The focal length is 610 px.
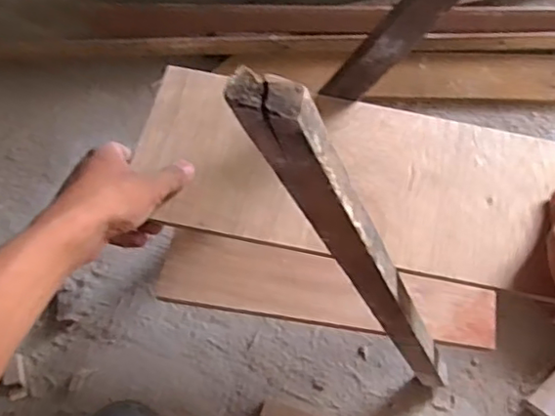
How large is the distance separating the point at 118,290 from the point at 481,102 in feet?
2.020

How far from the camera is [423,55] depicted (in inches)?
37.72

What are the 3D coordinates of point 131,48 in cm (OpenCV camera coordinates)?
(-22.4, -24.8, 97.6)

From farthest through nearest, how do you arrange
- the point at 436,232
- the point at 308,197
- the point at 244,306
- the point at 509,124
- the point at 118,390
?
the point at 509,124, the point at 118,390, the point at 244,306, the point at 436,232, the point at 308,197

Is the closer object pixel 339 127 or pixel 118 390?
pixel 339 127

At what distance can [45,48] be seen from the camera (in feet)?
3.329

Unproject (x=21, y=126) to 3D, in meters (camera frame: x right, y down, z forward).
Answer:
(-0.383, -0.123, 0.964)

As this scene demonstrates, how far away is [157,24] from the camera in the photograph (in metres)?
1.036

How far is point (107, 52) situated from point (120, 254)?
33.9 cm

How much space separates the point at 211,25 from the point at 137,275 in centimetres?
43.6

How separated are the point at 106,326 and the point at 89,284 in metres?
0.065

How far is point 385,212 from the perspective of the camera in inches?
20.21

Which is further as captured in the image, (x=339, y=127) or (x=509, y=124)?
(x=509, y=124)

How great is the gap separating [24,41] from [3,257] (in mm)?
745

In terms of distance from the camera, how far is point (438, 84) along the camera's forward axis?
0.944 m

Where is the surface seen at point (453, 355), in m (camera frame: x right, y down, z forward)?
(0.238, 0.199, 0.793)

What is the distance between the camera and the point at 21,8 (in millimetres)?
1058

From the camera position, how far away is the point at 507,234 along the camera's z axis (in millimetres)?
501

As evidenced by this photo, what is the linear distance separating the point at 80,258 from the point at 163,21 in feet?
2.297

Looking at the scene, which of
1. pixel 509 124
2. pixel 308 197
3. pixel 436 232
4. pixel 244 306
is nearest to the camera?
pixel 308 197

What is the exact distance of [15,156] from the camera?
94.5 centimetres

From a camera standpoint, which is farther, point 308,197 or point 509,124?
point 509,124

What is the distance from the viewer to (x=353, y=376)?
2.590ft
